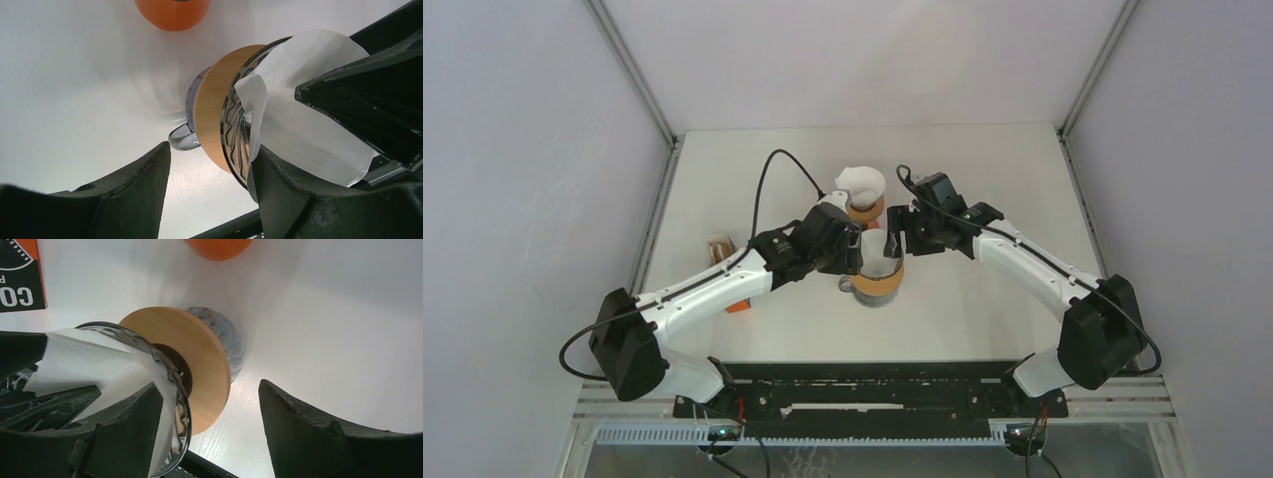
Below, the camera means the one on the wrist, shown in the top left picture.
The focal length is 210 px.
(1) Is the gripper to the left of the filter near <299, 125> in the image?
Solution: yep
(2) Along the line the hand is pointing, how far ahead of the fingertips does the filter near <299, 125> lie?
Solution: 11 millimetres
